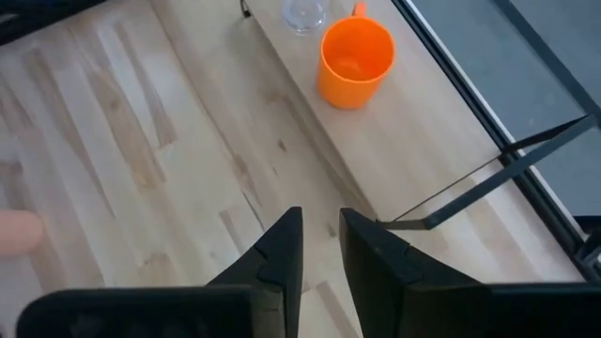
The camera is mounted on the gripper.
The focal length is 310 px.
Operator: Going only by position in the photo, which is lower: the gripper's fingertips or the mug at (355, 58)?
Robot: In the photo, the gripper's fingertips appear lower than the mug at (355, 58).
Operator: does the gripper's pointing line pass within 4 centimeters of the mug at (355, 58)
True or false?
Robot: False
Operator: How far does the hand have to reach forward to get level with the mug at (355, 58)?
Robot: Looks like 33.6 centimeters.
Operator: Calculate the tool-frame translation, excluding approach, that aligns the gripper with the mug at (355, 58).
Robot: You'd move 6.3 centimeters to the right and 4.8 centimeters up.
